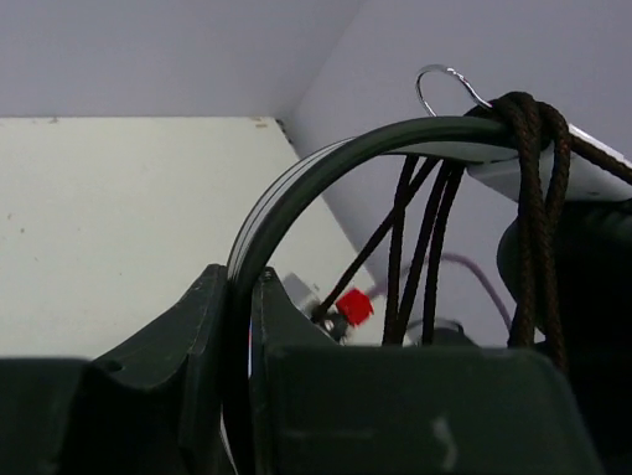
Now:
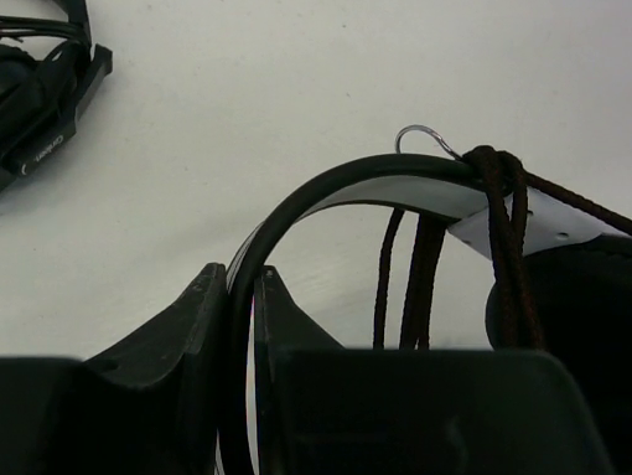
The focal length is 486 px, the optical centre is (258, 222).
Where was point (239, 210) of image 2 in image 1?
hidden
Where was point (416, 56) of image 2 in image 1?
[167, 292]
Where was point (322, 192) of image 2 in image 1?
moved
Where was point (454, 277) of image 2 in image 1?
hidden
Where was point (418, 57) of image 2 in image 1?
[168, 293]
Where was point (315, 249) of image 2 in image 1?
hidden
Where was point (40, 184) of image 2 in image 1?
out of view
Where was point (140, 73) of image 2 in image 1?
out of view
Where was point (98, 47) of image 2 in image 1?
out of view
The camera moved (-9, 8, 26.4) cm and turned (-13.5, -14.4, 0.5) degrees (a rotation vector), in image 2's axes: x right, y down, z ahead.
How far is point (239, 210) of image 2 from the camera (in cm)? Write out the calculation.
Same point in image 1: hidden, so can't triangulate
Depth by eye ≈ 31.7 cm
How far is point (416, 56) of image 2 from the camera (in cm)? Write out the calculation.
Same point in image 1: (167, 292)
Lens distortion: small
Without the rotation = (167, 292) rotated by (13.5, 14.4, -0.5) degrees = (291, 176)
Shift in x = 291 - 416 = -125 px
Pixels from centre = 291 - 258 = 33 px
Depth = (focal length · move right - pixels from centre · move ahead) / shift = (486 · (-9) - 33 · 26.4) / (-125) = (-4374 - 871.2) / (-125) = -5245.2 / (-125) = 42.0 cm
